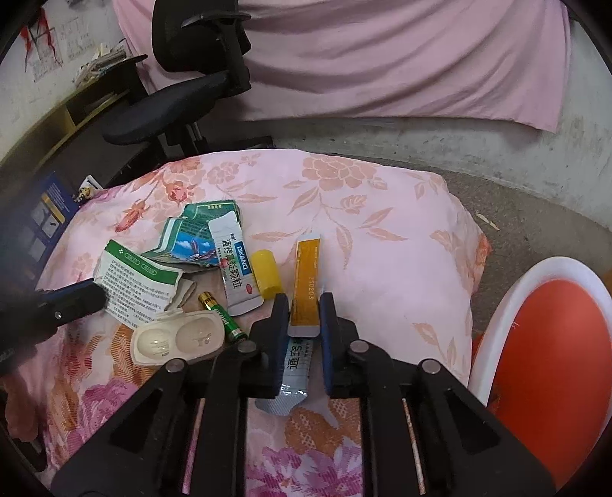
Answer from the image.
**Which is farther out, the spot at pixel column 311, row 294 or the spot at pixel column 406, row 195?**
Looks like the spot at pixel column 406, row 195.

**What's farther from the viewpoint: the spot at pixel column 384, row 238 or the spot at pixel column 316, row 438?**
The spot at pixel column 384, row 238 sits farther back.

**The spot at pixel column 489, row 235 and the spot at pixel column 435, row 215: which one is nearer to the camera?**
The spot at pixel column 435, row 215, by the look of it.

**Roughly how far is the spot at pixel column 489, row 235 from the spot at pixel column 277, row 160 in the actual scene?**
roughly 882mm

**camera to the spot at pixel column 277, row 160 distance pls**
It's 216mm away.

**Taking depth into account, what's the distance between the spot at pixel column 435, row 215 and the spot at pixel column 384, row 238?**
They're about 50mm apart.

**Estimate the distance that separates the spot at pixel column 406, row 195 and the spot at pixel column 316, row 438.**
Around 175mm, point to point.

